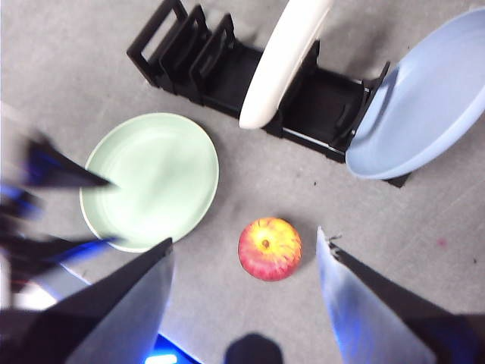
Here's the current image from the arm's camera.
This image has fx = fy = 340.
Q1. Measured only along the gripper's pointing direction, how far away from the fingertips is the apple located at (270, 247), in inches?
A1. approximately 7.9 inches

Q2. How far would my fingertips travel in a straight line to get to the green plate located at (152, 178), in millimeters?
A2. approximately 378 millimeters

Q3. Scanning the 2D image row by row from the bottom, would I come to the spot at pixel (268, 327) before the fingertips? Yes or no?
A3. yes

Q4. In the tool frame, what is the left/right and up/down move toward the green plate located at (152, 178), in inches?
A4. left: 5.3 inches / down: 3.9 inches

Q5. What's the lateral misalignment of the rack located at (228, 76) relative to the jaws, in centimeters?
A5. left: 2.9 centimeters

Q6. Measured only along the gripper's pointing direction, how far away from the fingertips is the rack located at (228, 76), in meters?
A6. approximately 0.424 meters

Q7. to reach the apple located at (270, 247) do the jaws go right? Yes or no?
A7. yes

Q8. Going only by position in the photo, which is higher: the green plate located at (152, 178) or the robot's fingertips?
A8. the green plate located at (152, 178)

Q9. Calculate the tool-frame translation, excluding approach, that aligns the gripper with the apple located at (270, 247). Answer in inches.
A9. right: 1.0 inches / down: 5.0 inches

